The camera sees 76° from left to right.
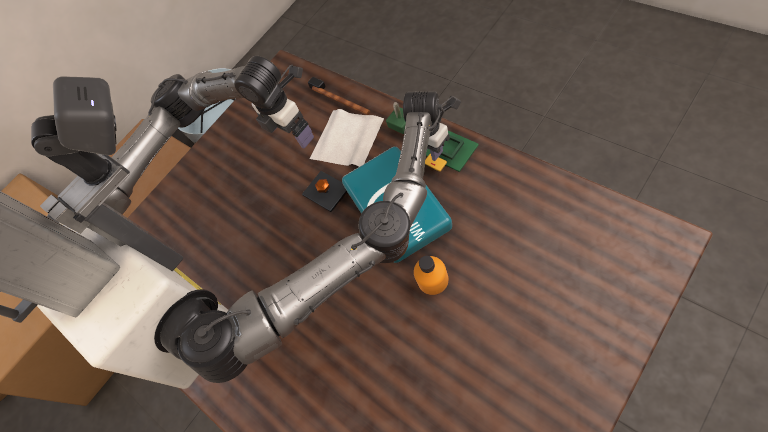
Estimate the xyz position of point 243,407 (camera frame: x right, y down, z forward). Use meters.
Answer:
(-0.333, 0.453, 1.158)

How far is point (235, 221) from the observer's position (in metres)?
1.406

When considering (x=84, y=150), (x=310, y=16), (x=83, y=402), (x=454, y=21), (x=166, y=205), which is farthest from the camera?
(x=310, y=16)

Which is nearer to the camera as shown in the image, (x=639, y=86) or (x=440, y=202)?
(x=440, y=202)

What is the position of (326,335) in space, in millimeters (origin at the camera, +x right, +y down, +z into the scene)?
(-140, 291, 1193)

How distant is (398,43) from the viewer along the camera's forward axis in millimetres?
2615

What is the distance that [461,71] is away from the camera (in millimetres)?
2433

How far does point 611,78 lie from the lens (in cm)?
222.2

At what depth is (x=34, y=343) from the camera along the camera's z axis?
172.7 centimetres

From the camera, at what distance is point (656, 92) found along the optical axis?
2139 mm

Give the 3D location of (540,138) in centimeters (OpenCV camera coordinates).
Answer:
(69.2, -34.3, 216.2)

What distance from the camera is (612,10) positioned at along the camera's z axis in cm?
239.7

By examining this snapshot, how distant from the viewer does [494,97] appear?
2317mm

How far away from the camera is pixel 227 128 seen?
1.580 m

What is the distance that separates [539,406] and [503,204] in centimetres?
48.3

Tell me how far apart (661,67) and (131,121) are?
2.537 metres

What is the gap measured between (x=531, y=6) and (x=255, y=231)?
1962 millimetres

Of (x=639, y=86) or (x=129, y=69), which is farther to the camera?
(x=129, y=69)

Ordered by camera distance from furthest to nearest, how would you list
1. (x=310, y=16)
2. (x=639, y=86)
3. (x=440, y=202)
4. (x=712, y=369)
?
(x=310, y=16) → (x=639, y=86) → (x=712, y=369) → (x=440, y=202)

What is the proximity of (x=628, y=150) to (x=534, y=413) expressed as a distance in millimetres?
1423

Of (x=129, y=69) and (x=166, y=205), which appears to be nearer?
(x=166, y=205)

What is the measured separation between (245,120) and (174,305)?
859mm

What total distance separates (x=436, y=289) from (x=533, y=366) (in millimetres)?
267
